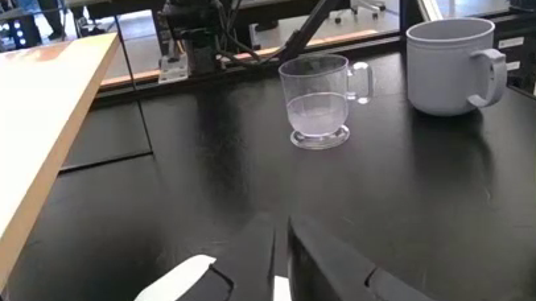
If the camera were rotated 180 degrees about its viewing axis, would the handle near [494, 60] appear to the right of the gripper?
Answer:
no
Would the handle be in the half of this photo touching the neighbouring image if the neighbour went on the right?
Answer:
yes
